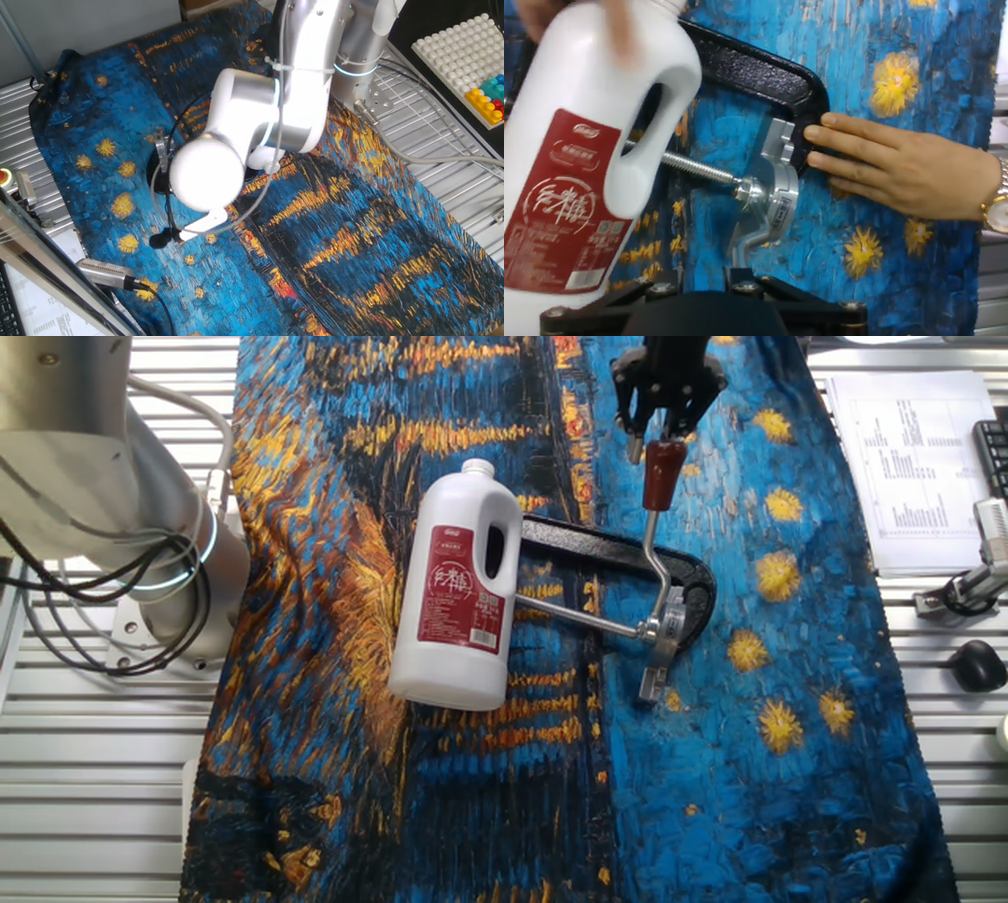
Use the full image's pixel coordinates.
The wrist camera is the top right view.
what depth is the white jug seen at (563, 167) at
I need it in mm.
Looks like 307mm.

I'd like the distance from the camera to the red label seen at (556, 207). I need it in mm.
It's roughly 314mm from the lens.

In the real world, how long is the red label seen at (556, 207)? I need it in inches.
Estimated 5.3in.

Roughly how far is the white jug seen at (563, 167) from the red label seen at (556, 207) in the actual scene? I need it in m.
Looks like 0.030m.

